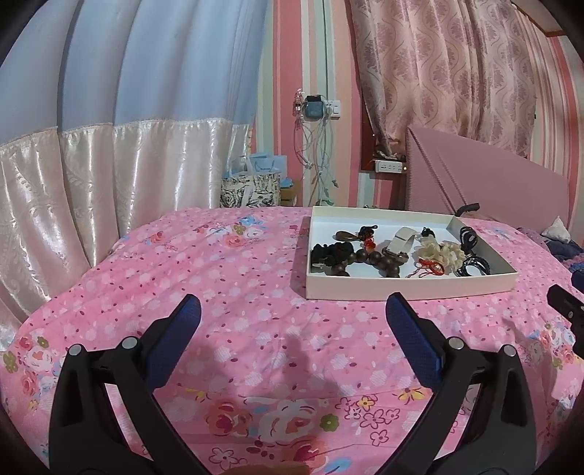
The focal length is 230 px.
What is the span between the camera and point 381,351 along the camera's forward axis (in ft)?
0.57

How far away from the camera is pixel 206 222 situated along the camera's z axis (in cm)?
44.4

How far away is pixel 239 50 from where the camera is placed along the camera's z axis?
56.9cm

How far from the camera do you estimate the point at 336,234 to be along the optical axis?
1.252 ft

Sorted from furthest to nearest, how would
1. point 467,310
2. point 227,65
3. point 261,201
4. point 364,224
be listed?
point 261,201, point 227,65, point 364,224, point 467,310

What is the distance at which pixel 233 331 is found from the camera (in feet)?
0.65

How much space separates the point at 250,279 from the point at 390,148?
1047mm

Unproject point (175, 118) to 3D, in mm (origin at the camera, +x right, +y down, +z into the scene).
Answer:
(-295, -293, 466)

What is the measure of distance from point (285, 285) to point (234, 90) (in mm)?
712

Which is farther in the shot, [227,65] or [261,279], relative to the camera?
[227,65]

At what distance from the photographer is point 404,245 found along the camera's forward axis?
291 millimetres

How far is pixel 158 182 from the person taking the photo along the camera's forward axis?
47.7 cm

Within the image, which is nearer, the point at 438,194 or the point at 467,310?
the point at 467,310

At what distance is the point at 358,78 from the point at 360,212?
87.0cm

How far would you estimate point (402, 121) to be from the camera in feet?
3.11

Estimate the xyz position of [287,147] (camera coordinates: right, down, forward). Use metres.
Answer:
(-0.018, -0.431, 1.077)

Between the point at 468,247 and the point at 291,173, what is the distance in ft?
3.08
